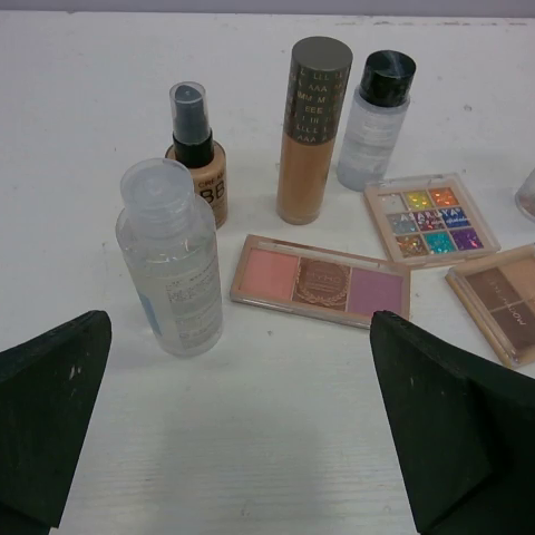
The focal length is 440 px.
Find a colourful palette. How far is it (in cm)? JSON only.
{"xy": [299, 279], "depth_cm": 26.5}
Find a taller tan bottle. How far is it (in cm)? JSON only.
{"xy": [321, 61], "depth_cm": 20.4}
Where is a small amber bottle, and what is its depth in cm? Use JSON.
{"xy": [194, 149], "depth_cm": 24.2}
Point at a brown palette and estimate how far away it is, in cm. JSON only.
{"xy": [532, 312], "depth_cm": 25.6}
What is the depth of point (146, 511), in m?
0.198
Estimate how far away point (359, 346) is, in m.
0.246
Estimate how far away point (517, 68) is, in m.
0.412
